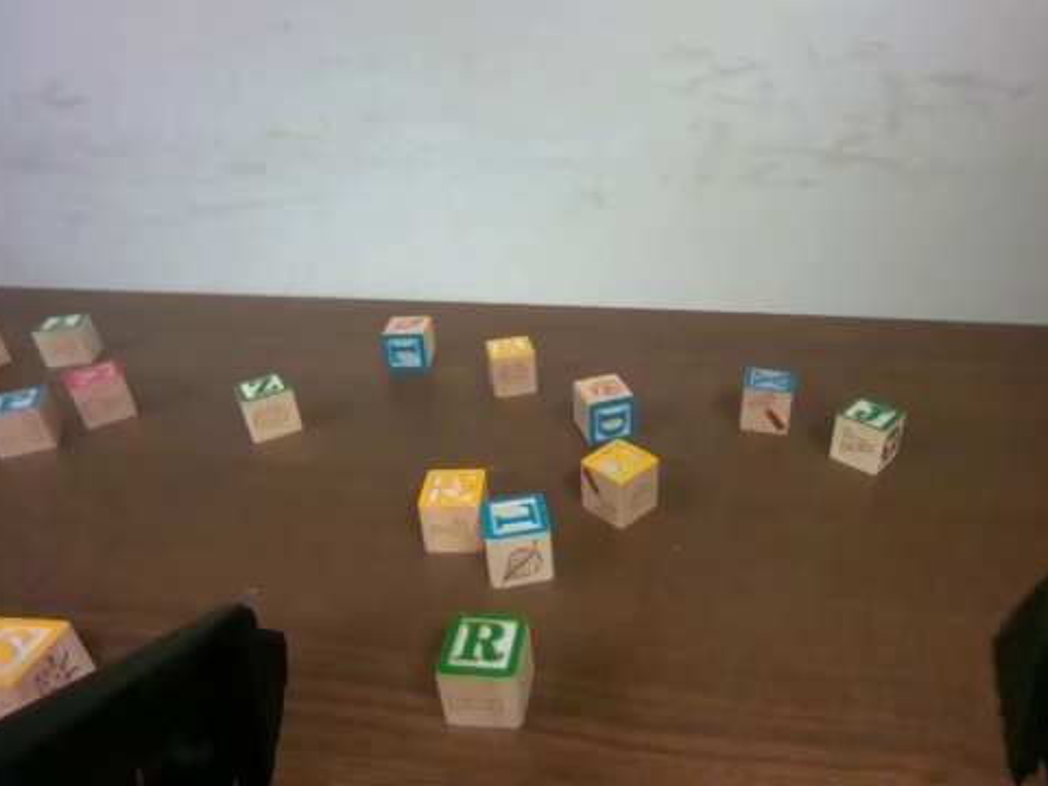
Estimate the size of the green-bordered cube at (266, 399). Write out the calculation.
Real span ≈ 3.7 cm
Edge pixels: (261, 379), (277, 436)
Span in pixels = sqrt((277 - 261)^2 + (436 - 379)^2) = 59 px
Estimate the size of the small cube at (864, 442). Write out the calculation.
Real span ≈ 4.0 cm
Edge pixels: (856, 468), (877, 404)
Span in pixels = sqrt((877 - 856)^2 + (468 - 404)^2) = 67 px
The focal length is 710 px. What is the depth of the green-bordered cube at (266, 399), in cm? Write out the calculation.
Distance = focal length * real span / span in pixels = 710 * 3.7 / 59 = 44.5 cm
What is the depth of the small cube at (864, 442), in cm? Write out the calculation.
Distance = focal length * real span / span in pixels = 710 * 4.0 / 67 = 42.4 cm
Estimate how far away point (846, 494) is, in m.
0.40
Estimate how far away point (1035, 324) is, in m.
0.60
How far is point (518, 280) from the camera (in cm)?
63.0
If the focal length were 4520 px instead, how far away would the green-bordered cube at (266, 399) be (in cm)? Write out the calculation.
Distance = focal length * real span / span in pixels = 4520 * 3.7 / 59 = 283.5 cm
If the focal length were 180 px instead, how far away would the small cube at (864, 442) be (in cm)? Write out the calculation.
Distance = focal length * real span / span in pixels = 180 * 4.0 / 67 = 10.7 cm
